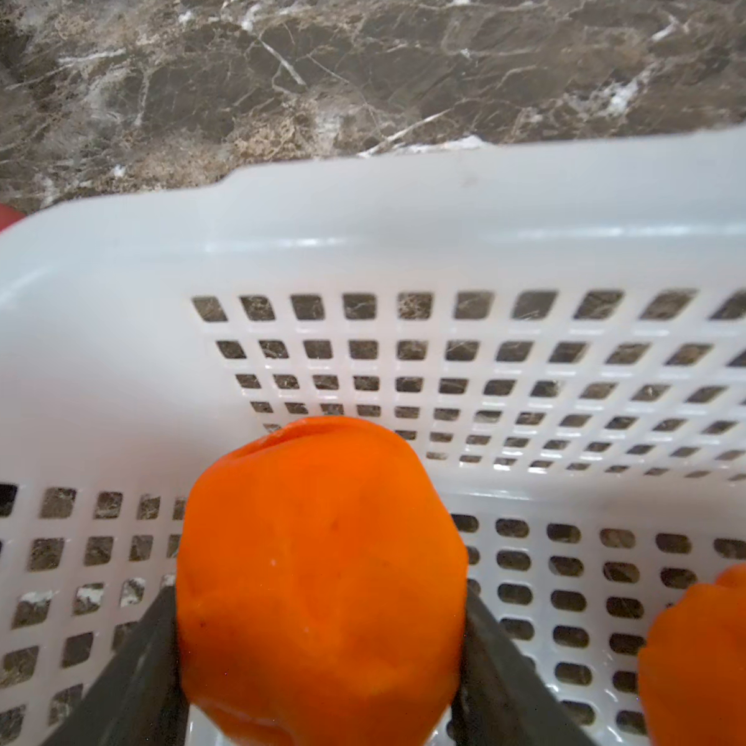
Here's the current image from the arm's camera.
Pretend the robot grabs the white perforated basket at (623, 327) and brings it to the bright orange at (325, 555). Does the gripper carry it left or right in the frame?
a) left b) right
a
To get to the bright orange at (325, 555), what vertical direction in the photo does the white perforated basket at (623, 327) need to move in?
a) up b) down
b
